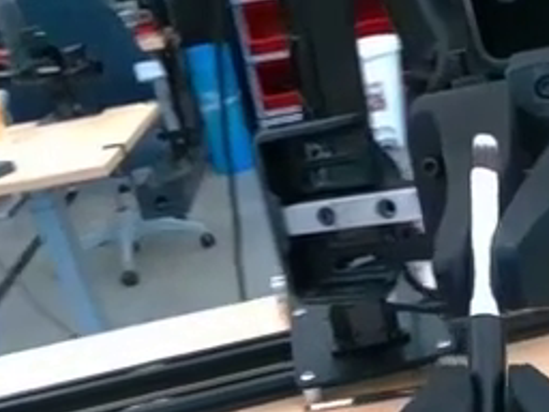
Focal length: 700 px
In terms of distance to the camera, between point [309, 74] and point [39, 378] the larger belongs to point [39, 378].
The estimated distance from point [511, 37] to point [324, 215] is 74 mm.
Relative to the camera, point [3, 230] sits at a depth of 3540 mm.
